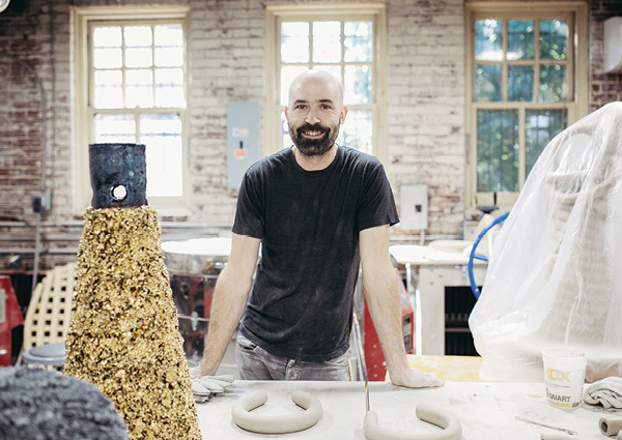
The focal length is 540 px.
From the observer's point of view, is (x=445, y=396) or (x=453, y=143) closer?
(x=445, y=396)

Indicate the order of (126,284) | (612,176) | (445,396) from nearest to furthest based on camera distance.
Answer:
(126,284)
(445,396)
(612,176)

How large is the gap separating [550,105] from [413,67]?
128 centimetres

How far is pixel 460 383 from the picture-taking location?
1319 millimetres

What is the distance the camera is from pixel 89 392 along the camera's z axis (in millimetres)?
419

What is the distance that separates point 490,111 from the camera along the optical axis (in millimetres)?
4891

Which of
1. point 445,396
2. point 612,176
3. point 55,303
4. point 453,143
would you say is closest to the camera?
point 445,396

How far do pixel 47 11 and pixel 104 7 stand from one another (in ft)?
1.66

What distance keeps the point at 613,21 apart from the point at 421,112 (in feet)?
5.64

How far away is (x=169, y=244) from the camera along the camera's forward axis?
326 centimetres

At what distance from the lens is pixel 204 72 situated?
4.82m

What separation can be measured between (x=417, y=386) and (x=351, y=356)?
49.2 inches

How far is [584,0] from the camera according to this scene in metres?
4.73

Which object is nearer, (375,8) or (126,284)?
(126,284)

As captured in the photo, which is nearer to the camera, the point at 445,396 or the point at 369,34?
the point at 445,396

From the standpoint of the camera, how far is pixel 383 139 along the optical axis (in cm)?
484

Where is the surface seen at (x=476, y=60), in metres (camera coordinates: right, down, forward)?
(1.48, -1.43, 4.86)

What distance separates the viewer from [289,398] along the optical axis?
1210mm

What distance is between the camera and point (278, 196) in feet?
5.77

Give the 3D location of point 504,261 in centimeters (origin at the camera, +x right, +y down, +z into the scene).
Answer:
(63, 14, 179)

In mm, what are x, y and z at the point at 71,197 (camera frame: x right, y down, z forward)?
(-2167, -206, 4914)

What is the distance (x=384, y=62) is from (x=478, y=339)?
3531 millimetres

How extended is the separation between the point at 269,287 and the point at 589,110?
13.6 ft
